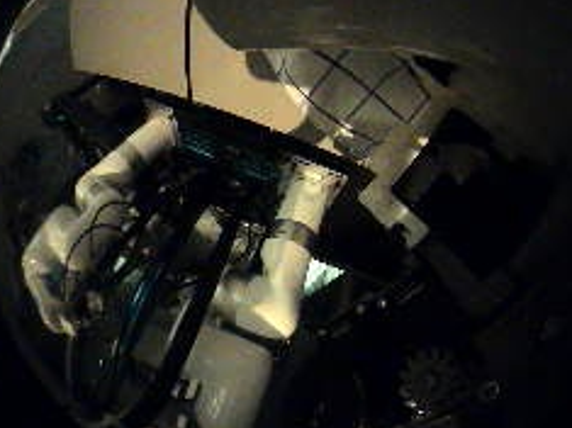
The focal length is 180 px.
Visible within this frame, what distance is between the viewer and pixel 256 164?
0.459 metres

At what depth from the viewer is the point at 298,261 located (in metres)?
0.330

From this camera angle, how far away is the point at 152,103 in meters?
0.393

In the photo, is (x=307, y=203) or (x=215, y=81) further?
(x=307, y=203)

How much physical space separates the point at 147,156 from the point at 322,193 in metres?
0.453

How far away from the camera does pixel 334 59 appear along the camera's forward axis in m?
0.142

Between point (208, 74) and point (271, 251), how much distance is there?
330 mm

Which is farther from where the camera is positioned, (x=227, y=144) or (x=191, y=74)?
(x=227, y=144)

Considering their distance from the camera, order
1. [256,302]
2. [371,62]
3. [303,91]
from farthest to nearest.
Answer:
1. [256,302]
2. [303,91]
3. [371,62]

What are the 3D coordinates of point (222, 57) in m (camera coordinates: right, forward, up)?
(-0.107, 0.213, 0.232)

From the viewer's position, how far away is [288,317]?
0.295 m

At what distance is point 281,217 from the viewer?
374 mm

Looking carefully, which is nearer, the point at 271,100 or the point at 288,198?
the point at 271,100

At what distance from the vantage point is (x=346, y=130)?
0.210m

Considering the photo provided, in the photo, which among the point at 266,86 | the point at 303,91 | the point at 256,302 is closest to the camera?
the point at 303,91

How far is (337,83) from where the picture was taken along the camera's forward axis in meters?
0.164

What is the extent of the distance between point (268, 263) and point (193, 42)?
0.400 meters

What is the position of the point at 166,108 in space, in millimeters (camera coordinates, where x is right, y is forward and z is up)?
(-329, 395, 263)

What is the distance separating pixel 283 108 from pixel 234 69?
0.328 ft

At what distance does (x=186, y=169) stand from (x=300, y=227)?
0.472 meters

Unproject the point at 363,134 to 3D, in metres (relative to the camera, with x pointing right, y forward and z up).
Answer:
(0.099, 0.207, 0.100)

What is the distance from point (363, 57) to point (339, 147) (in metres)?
0.150

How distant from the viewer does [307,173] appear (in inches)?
15.76
